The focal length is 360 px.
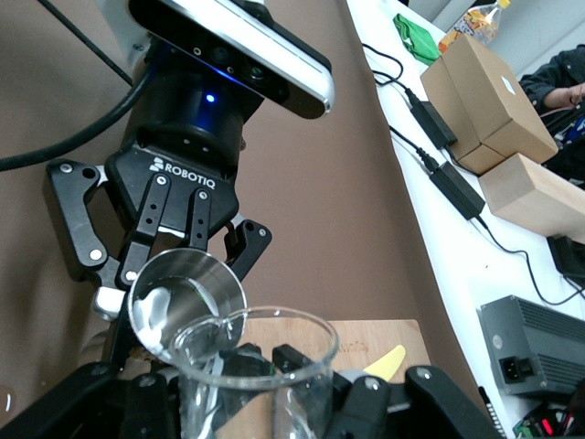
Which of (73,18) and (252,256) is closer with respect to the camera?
(252,256)

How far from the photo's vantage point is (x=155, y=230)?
18.0cm

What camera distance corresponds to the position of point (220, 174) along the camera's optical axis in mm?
224

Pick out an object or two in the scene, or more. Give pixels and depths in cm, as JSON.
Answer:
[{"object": "steel cup", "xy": [186, 307], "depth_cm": 18.9}]

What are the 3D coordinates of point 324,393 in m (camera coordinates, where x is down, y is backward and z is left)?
(0.051, -0.104, -0.009)

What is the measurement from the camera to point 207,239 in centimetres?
19.5

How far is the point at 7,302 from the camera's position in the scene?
9.12 inches

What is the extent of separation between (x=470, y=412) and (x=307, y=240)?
30.8 cm

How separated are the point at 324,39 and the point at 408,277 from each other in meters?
0.48

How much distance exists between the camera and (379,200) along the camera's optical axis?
1.676ft

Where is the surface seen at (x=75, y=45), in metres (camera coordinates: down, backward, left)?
(-0.181, -0.362, 0.227)

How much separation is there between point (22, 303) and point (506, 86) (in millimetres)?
863

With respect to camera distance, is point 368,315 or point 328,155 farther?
point 328,155

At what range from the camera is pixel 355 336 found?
1.139 ft

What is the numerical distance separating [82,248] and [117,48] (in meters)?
0.32

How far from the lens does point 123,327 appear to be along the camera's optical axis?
15.6 centimetres

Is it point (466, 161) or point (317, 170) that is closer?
point (317, 170)

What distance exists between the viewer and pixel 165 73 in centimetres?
20.5
